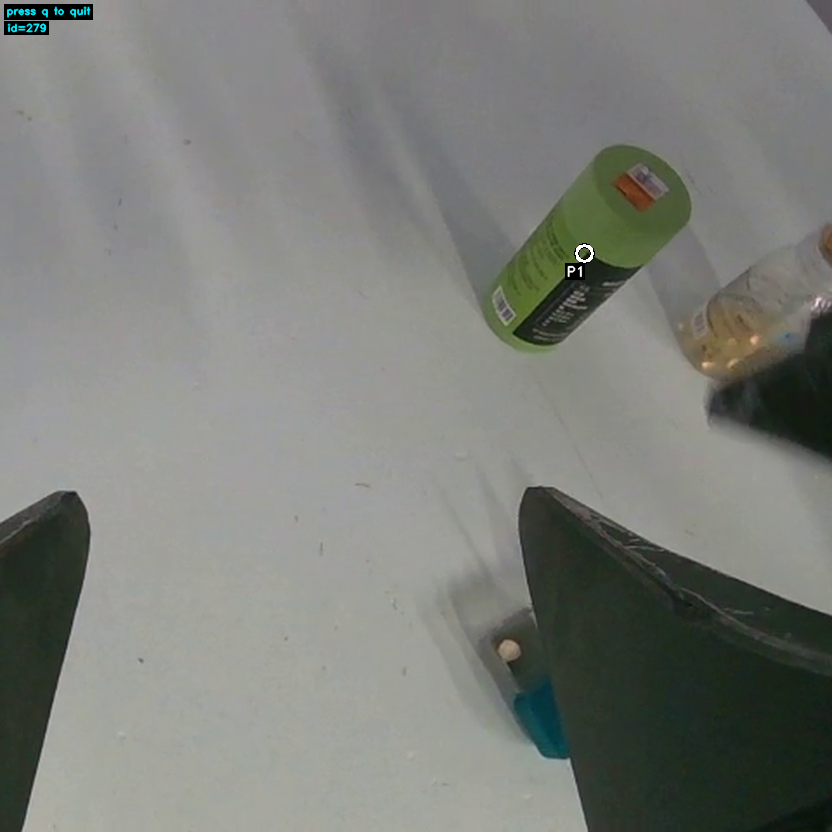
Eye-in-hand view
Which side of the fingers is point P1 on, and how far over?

Right: 12.4 centimeters

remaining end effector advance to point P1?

About 18.7 centimeters

